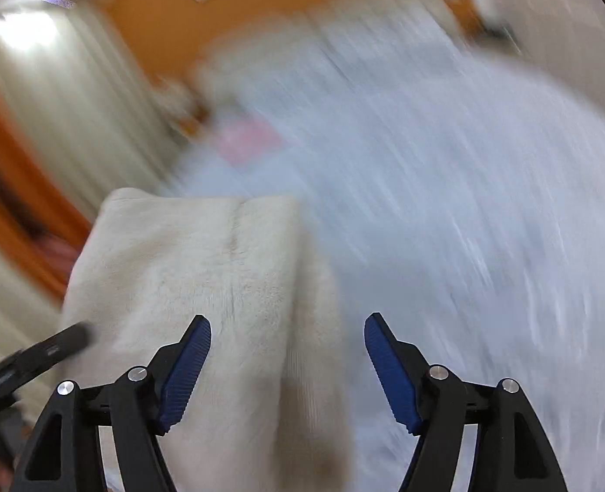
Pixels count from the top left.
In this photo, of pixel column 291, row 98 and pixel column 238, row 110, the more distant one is pixel column 238, row 110.
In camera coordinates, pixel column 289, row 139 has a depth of 41.3 inches.
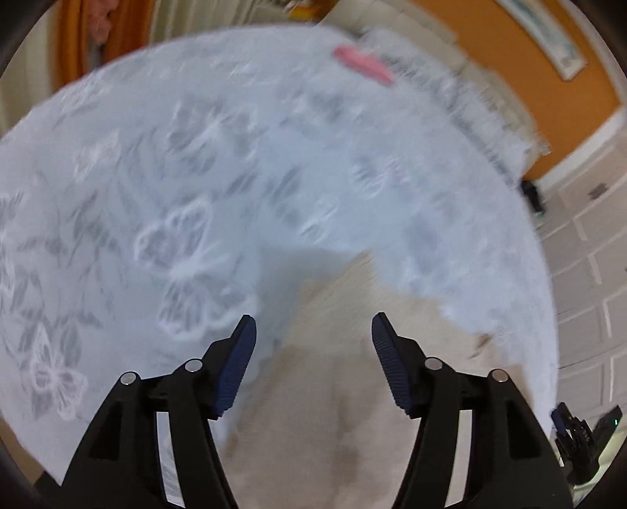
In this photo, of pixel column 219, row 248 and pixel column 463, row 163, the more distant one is pixel column 463, row 163.
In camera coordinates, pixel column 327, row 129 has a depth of 13.6 inches.
